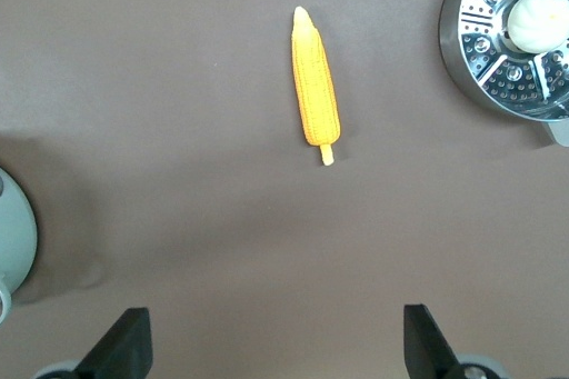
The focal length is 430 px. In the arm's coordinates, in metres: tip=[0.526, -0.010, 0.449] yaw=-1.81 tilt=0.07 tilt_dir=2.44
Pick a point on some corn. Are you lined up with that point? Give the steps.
Corn: pixel (312, 77)
Spot straight below the gripper: (305, 142)
Offset right in the picture ≈ 0.011 m
Offset up in the picture ≈ 0.090 m
Picture right, in the arm's axes = (cos(yaw), sin(yaw)) = (cos(-1.81), sin(-1.81)) = (-0.237, -0.972)
Picture up, in the arm's axes = (-sin(yaw), cos(yaw)) = (0.972, -0.237)
Move = offset right * picture right + offset up * picture up = 0.011 * (-0.237, -0.972) + 0.090 * (0.972, -0.237) = (0.085, -0.032) m
New position = tip + move = (0.526, -0.010) + (0.085, -0.032) = (0.611, -0.042) m
Distance to move = sqrt(0.085^2 + (-0.032)^2) = 0.091 m
Lined up (within 0.02 m)? 0.091 >= 0.02, so no
